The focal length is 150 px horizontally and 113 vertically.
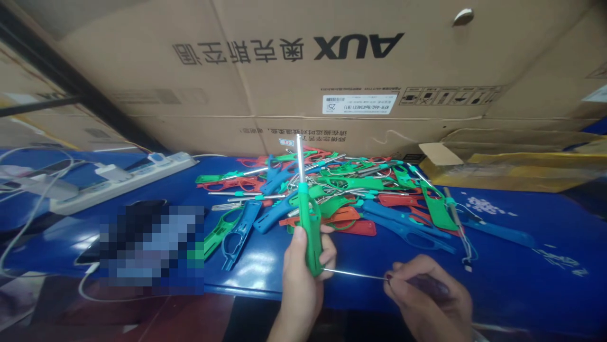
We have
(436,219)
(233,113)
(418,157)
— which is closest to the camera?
(436,219)

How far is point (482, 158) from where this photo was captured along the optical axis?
0.289m

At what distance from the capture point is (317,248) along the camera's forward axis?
0.670 ft

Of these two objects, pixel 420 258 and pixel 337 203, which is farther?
pixel 337 203

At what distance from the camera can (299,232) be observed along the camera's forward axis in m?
0.198

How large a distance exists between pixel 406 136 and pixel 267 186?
0.377 metres

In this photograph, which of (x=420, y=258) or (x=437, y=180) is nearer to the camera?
(x=420, y=258)

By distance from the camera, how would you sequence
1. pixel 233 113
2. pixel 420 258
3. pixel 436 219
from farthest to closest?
pixel 233 113
pixel 436 219
pixel 420 258

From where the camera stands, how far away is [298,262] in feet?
0.577

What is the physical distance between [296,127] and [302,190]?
9.90 inches

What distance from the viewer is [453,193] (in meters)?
0.367

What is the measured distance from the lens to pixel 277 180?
35.6 cm

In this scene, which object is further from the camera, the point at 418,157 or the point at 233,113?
the point at 418,157

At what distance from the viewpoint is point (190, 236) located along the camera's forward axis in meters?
0.343

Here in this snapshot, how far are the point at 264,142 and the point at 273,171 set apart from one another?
0.444 feet

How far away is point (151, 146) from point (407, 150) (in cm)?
82.4

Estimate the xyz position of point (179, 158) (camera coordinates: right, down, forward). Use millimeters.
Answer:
(-380, -47, 449)

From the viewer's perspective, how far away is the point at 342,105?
324 mm

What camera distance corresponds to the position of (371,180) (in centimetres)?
34.3

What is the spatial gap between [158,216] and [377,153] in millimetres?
537

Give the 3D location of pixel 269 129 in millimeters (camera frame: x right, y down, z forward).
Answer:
(-103, -147, 405)

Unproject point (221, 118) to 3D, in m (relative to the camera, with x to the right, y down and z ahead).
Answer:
(-0.223, -0.178, 0.391)

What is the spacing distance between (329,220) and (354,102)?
31.6 centimetres
